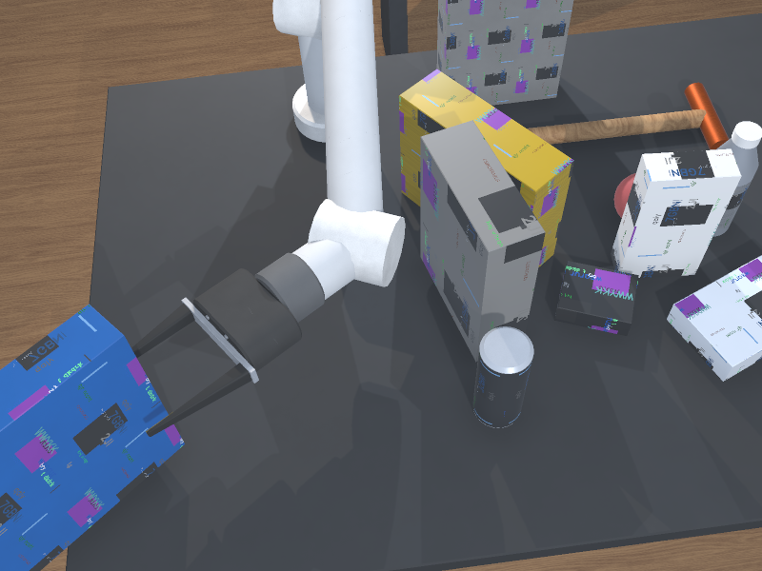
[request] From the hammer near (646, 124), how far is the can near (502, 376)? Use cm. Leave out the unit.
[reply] 50.1
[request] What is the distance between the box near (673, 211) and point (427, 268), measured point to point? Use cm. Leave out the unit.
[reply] 29.5
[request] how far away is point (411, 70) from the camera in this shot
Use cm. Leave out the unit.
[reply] 124.3
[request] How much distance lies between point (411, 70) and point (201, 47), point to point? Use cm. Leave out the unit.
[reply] 153.6
